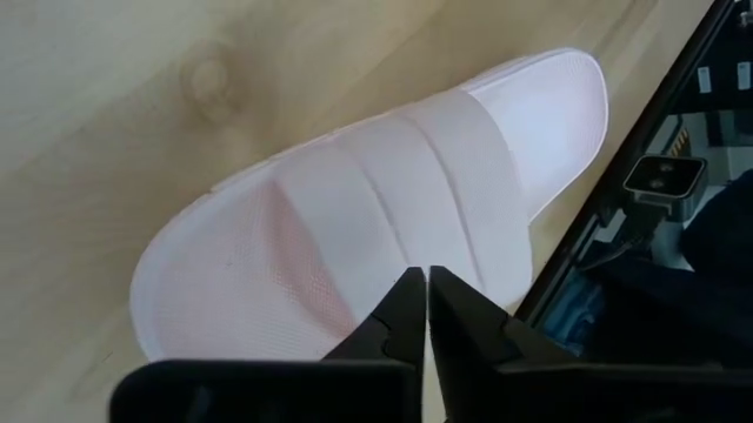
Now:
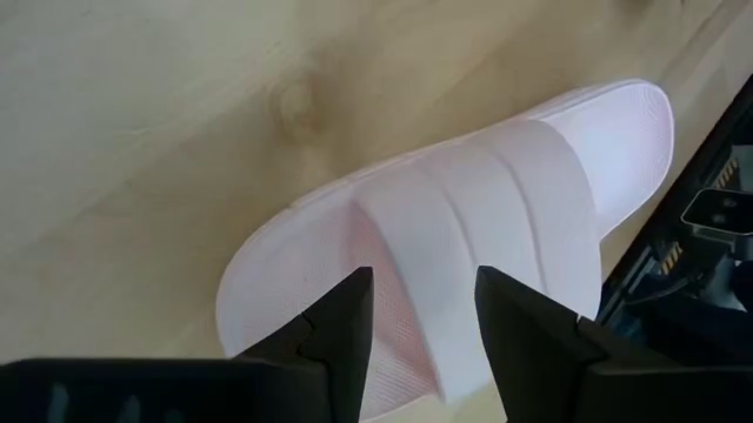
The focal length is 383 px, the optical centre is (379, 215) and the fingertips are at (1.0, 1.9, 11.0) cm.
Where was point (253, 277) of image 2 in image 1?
[171, 267]
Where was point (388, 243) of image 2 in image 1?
[308, 226]
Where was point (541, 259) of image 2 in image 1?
[471, 240]
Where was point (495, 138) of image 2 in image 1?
[418, 112]
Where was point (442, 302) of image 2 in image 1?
[371, 286]
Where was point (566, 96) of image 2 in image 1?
[500, 67]
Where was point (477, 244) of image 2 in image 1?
[401, 225]
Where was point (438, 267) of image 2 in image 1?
[362, 250]
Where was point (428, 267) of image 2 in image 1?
[352, 251]
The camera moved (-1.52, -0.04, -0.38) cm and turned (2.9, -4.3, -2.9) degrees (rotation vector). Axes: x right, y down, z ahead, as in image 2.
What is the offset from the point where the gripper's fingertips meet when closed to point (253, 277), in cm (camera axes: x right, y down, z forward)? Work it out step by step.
Match in image 1: (171, 267)
Lens distortion: small
Corrected for the turn = (171, 267) rotated by (-2.9, 4.3, 2.9) degrees = (203, 275)
Shift in x = 203 - 253 = -50 px
Pixels from centre = 203 - 379 = -176 px
Depth = (focal length * move right - pixels from centre * move ahead) / shift = (383 * (-1.52) - (-176) * (-0.38)) / (-50) = (-582.16 - 66.88) / (-50) = -649.04 / (-50) = 13.0 cm
Right of the camera = (x - centre x) * depth / focal length = (253 - 379) * 13.0 / 383 = -4.3 cm
Down from the camera = (y - centre y) * depth / focal length = (277 - 215) * 13.0 / 383 = 2.1 cm
From the fingertips = (right, down, depth) - fingertips = (-4.3, 2.1, 13.0) - (1.0, 1.9, 11.0) = (-5.3, 0.2, 2.0) cm
Is that point where the fingertips would close? no
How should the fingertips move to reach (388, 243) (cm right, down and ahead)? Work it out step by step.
Match in image 1: (308, 226)
Lens distortion: small
Corrected for the turn = (308, 226) rotated by (-2.9, 4.3, 2.9) degrees = (336, 242)
Shift in x = 336 - 388 = -52 px
Pixels from centre = 336 - 379 = -43 px
Depth = (focal length * move right - pixels from centre * move ahead) / shift = (383 * (-1.52) - (-43) * (-0.38)) / (-52) = (-582.16 - 16.34) / (-52) = -598.5 / (-52) = 11.5 cm
Right of the camera = (x - centre x) * depth / focal length = (388 - 379) * 11.5 / 383 = 0.3 cm
Down from the camera = (y - centre y) * depth / focal length = (243 - 215) * 11.5 / 383 = 0.8 cm
From the fingertips = (right, down, depth) - fingertips = (0.3, 0.8, 11.5) - (1.0, 1.9, 11.0) = (-0.7, -1.1, 0.5) cm
Is that point where the fingertips would close? maybe
